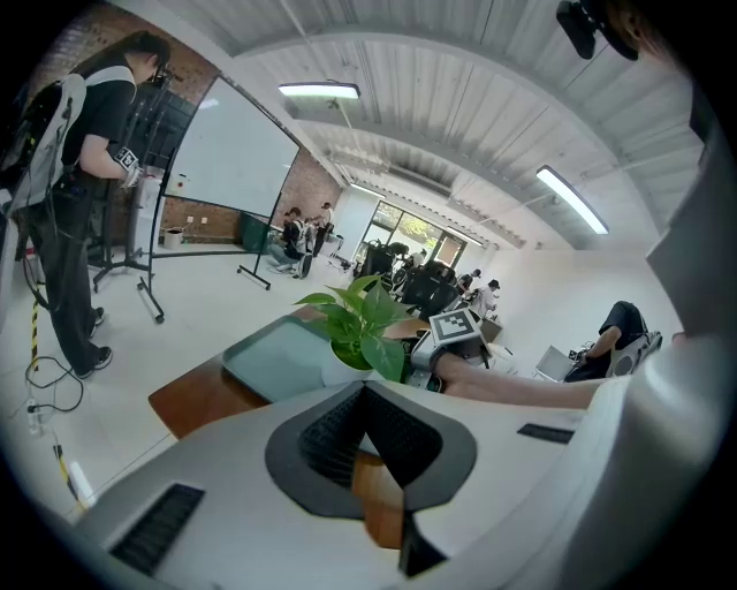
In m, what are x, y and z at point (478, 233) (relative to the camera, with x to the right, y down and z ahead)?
(3.310, -1.761, 4.481)

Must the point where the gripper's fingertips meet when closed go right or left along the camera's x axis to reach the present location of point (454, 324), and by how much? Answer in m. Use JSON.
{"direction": "right", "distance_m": 0.123}

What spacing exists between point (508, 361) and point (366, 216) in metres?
4.994

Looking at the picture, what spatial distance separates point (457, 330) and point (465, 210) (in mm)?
4886

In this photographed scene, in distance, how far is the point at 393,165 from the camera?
10.622 ft

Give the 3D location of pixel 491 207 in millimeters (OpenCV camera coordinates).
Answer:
(2835, -1932, 3232)

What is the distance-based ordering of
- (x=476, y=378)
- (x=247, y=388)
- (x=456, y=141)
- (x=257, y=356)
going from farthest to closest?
(x=456, y=141) > (x=257, y=356) > (x=247, y=388) > (x=476, y=378)

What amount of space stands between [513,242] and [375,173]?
13.078 feet

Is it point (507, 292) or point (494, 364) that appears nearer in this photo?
point (494, 364)

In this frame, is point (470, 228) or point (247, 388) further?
point (470, 228)

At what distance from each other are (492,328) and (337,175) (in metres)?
5.755

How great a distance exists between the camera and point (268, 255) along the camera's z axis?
131.17 inches

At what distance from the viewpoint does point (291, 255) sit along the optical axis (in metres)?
2.888

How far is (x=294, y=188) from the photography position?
3.554 metres

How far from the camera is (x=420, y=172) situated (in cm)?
343.0

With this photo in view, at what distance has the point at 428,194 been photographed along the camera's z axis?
144.56 inches

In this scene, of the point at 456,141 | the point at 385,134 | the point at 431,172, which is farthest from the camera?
the point at 431,172

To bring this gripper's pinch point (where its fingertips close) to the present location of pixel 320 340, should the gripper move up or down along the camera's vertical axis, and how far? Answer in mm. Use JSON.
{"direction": "down", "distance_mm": 69}

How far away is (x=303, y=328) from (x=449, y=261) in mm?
5284

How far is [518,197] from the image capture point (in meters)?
2.104

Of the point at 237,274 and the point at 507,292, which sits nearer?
the point at 237,274

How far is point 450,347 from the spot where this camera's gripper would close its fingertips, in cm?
16.1

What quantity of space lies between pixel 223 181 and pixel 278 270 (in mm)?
1958

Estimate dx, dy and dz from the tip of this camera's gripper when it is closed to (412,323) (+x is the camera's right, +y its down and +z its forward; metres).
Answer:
(0.240, 0.109, 0.793)

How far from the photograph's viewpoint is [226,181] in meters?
1.078

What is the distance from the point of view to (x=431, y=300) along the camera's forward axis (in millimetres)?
1647

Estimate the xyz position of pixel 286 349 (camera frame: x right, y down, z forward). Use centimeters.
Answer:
(-17.1, 12.2, 34.3)
